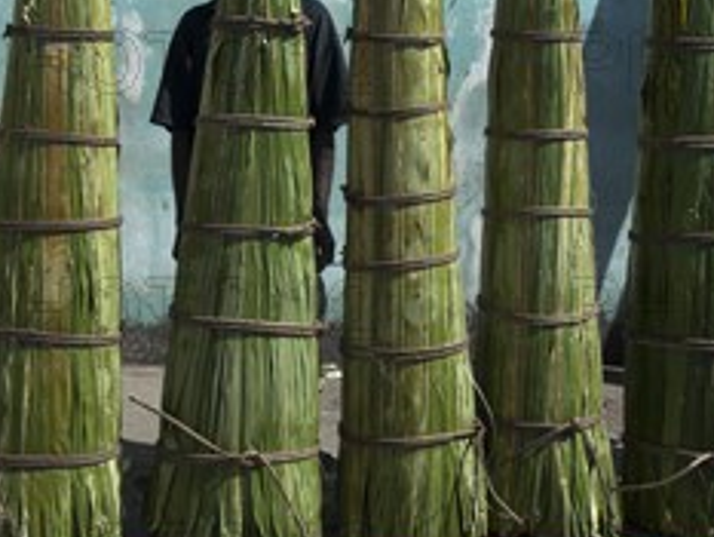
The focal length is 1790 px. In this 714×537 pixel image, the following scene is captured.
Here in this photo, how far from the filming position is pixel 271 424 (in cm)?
453

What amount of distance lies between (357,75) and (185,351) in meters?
0.83

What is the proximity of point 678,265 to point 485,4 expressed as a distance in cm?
242

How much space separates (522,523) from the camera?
190 inches

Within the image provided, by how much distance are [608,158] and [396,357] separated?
2.77 metres

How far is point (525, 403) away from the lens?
4.77 metres

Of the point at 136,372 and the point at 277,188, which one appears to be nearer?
the point at 277,188

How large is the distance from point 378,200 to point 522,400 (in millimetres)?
666

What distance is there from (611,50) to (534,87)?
2533 millimetres

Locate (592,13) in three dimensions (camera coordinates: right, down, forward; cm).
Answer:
(93, -101, 708)

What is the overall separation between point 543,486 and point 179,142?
1597mm

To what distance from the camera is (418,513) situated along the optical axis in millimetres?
4691

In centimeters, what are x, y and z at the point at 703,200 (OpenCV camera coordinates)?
(92, -18, 479)

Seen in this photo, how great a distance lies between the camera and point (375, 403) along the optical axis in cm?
467

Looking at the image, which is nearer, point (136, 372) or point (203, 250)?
point (203, 250)

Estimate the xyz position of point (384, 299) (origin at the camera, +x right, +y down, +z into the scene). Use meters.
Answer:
(0.07, 0.08, 4.63)

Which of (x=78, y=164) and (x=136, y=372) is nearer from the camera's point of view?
(x=78, y=164)

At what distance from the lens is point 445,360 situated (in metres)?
4.66

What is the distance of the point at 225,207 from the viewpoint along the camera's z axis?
14.7 ft

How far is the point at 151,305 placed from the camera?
6934mm

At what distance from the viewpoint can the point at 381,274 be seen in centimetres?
462
